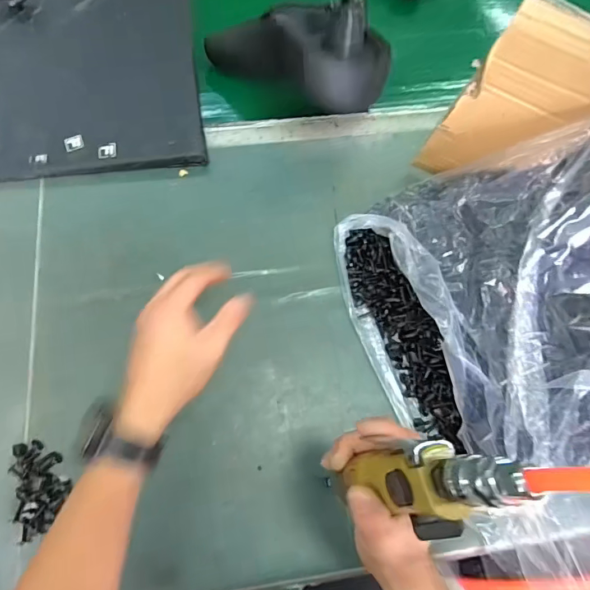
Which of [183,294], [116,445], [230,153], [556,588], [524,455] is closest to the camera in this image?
[116,445]

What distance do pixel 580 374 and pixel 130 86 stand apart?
1.999ft

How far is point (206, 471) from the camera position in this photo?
449 millimetres

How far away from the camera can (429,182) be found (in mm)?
552

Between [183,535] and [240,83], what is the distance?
0.575m

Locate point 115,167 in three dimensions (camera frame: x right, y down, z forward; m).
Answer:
(-0.233, -0.165, 0.522)

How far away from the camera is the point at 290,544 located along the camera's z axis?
0.442 m

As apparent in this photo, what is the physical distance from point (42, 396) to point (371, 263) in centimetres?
39.9

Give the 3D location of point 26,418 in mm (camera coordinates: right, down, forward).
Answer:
(-282, 128, 435)

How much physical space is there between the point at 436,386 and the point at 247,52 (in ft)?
1.573

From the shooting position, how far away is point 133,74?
0.558 m

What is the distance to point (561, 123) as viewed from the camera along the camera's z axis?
0.466 metres

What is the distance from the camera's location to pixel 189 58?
0.579m

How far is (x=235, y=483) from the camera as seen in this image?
1.477 feet

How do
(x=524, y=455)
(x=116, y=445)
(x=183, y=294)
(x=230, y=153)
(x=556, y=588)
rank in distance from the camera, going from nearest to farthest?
(x=116, y=445), (x=183, y=294), (x=556, y=588), (x=524, y=455), (x=230, y=153)

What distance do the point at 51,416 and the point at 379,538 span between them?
33.8 centimetres

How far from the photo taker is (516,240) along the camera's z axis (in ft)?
1.547

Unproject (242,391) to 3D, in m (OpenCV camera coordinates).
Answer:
(-0.060, 0.104, 0.481)

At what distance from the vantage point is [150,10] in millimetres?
587

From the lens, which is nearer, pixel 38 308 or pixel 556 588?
pixel 556 588

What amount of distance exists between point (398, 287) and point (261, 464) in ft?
0.807

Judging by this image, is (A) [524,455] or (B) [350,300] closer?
(A) [524,455]

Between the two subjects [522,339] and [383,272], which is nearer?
[522,339]
